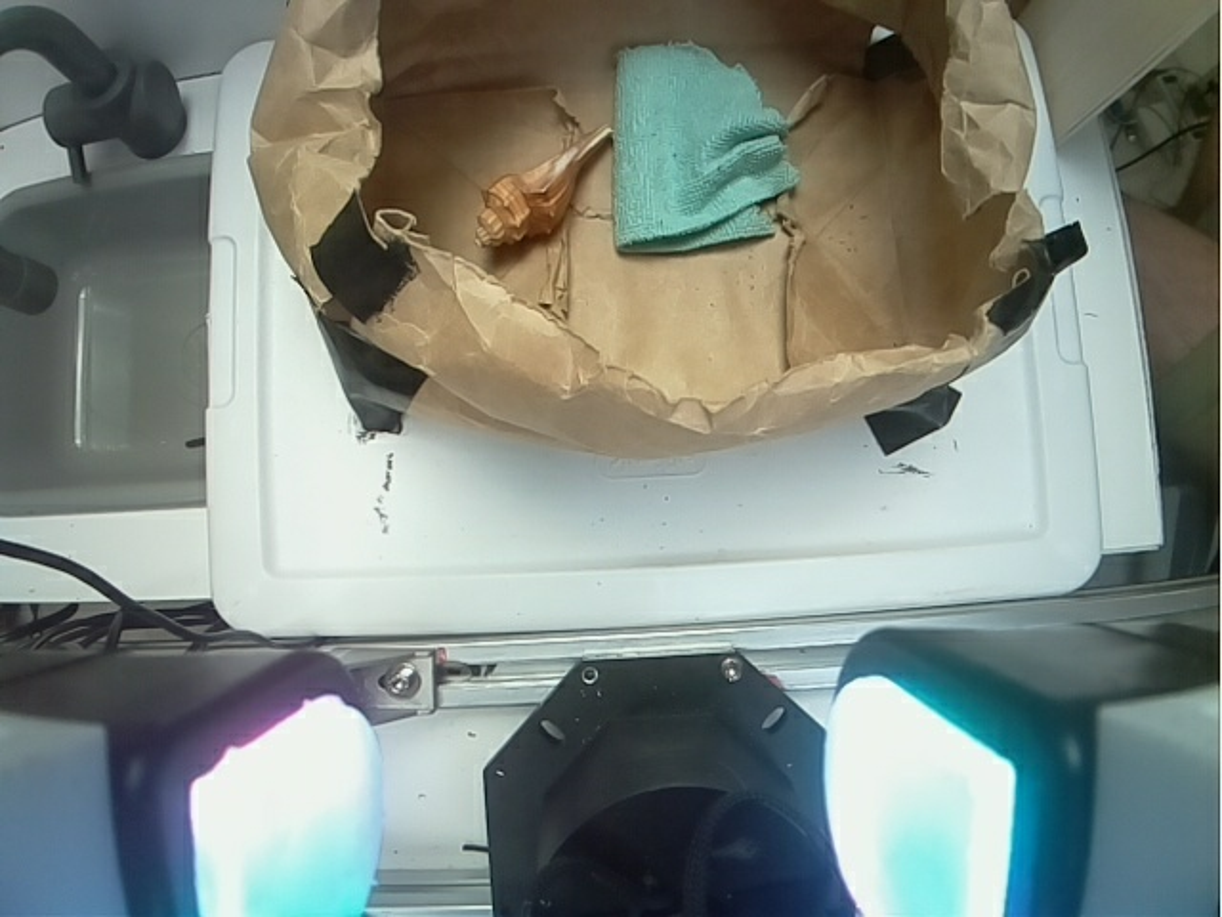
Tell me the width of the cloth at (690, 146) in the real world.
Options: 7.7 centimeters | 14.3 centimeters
7.7 centimeters
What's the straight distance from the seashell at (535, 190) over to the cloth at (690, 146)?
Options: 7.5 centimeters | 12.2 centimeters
7.5 centimeters
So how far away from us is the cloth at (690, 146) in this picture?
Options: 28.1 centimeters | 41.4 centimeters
28.1 centimeters
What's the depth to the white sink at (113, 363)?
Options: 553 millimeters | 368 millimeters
368 millimeters
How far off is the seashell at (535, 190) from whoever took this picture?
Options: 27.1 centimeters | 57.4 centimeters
27.1 centimeters
